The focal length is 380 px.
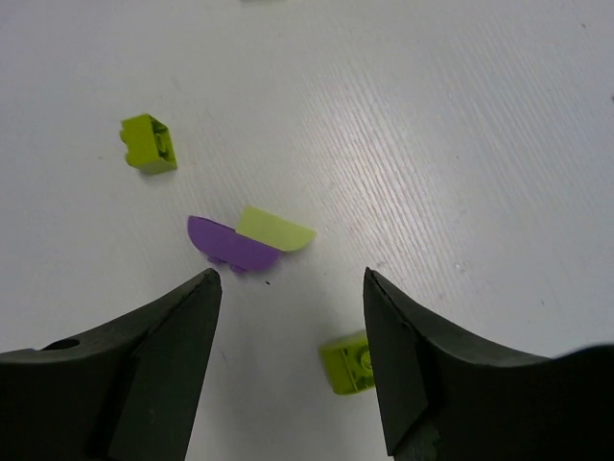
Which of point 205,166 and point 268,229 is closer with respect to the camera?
point 268,229

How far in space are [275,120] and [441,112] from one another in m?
0.117

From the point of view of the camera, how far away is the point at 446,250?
0.259 meters

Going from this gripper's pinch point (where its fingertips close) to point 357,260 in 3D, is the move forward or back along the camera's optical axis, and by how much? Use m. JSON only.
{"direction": "forward", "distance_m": 0.114}

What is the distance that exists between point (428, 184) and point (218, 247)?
149 millimetres

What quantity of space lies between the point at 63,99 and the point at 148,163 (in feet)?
0.333

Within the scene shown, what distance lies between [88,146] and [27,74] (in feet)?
0.245

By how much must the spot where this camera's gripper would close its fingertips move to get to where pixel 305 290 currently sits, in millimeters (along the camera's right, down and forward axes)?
(5, 22, 115)

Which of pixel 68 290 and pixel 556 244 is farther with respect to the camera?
pixel 68 290

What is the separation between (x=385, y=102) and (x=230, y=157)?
0.382 ft

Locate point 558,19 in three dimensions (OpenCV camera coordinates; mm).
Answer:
(174, -150, 257)

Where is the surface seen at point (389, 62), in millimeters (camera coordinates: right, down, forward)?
(59, -123, 264)

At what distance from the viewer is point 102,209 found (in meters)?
0.276

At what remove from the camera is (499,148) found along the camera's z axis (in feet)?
0.847

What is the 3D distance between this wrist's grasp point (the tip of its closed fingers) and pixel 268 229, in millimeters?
92

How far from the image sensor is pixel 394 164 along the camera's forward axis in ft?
0.862

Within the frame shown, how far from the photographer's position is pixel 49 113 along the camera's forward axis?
280 mm

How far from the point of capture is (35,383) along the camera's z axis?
0.049 m

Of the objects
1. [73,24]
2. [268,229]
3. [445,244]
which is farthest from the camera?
[73,24]

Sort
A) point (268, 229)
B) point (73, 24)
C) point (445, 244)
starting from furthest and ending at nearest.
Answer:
point (73, 24), point (445, 244), point (268, 229)

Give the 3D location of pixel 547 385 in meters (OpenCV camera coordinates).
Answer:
(0.027, 0.017, 0.043)

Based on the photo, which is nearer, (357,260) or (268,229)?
(268,229)

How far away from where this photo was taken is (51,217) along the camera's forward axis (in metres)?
0.278

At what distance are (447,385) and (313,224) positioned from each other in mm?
206

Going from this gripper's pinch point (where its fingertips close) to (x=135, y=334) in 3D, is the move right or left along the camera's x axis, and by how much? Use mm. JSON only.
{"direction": "left", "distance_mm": 32}

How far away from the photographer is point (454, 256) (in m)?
0.259

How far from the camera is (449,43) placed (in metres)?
0.262
